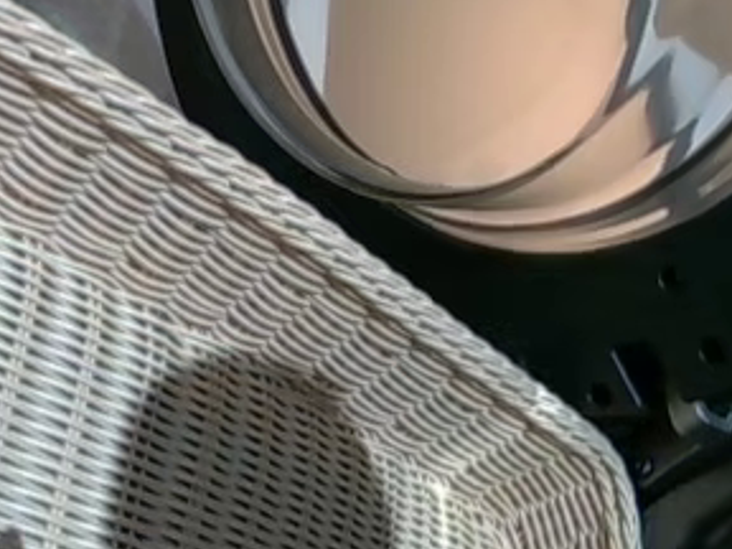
the point at (57, 19) camera range: 75 centimetres
greater camera distance (the point at (354, 397), the point at (105, 425)): The point at (354, 397)
depth to the point at (283, 346): 35 centimetres
the point at (143, 357) distance from viewpoint: 33 centimetres
Euclidean the point at (105, 425)–the point at (128, 377): 2 centimetres
camera depth of the point at (128, 377): 32 centimetres
distance from camera to the point at (606, 62): 37 centimetres
